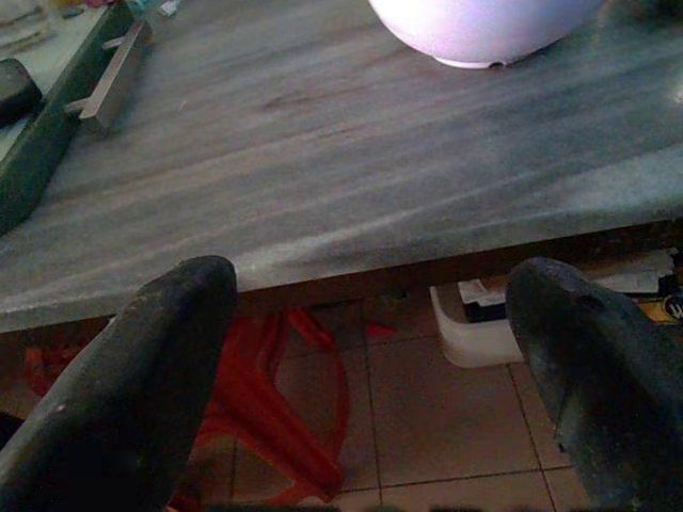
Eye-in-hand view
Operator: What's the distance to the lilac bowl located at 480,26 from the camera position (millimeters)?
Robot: 180
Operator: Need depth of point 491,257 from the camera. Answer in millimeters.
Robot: 153
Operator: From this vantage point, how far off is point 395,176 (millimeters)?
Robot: 183
